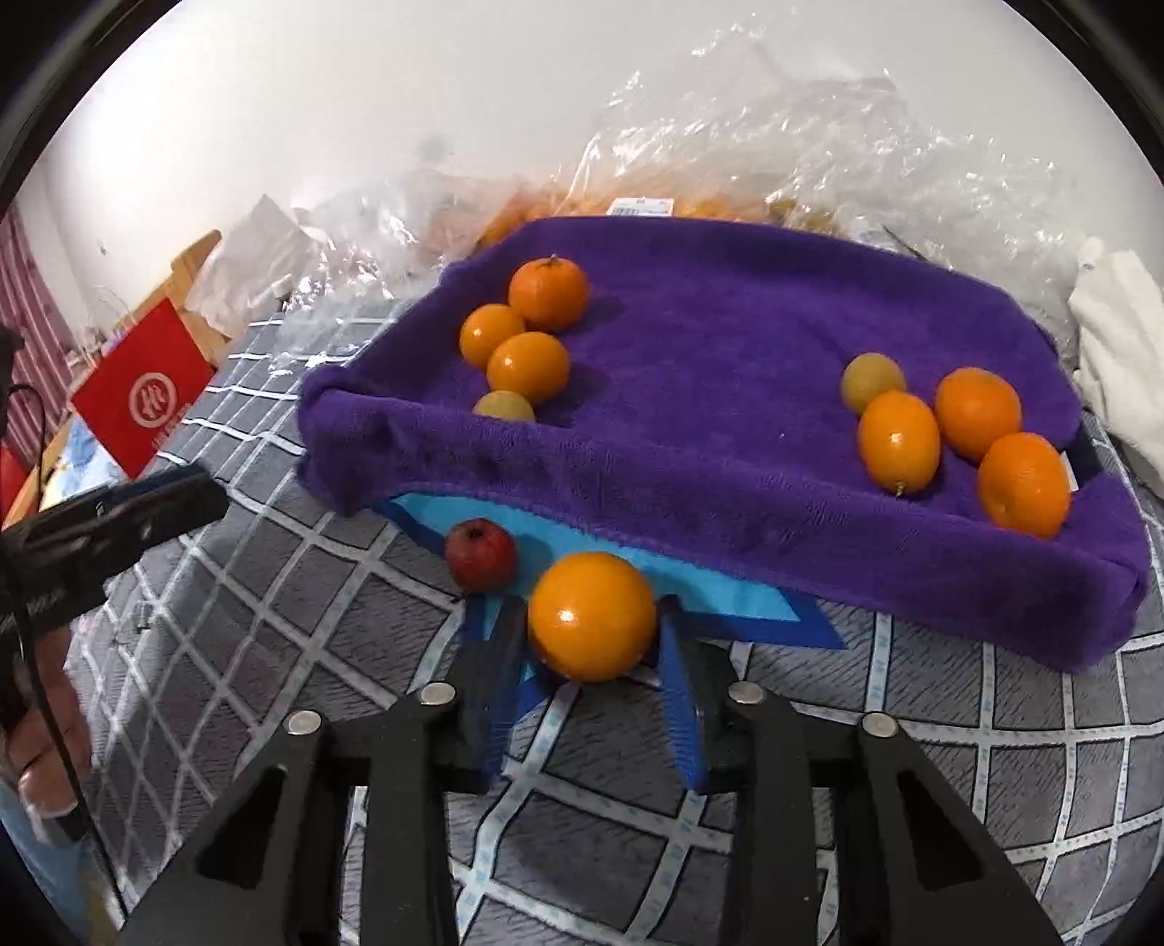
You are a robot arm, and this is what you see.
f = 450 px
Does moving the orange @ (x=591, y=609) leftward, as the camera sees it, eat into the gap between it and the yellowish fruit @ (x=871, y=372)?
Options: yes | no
no

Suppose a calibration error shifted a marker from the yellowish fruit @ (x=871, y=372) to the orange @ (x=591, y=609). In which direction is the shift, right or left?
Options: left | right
left

